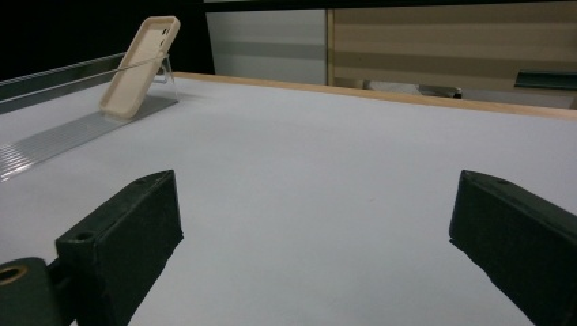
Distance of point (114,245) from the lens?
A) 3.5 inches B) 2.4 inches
B
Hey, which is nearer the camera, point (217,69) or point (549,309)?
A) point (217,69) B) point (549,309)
B
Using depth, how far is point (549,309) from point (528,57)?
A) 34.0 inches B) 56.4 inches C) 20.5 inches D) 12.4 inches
B
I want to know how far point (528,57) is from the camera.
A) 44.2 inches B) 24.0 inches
A
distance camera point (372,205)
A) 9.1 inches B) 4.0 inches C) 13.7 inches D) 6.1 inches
A
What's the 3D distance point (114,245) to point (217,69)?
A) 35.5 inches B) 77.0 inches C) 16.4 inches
B
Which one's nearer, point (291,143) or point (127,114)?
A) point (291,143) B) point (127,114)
A
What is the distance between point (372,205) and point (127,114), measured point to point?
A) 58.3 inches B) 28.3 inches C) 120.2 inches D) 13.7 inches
D
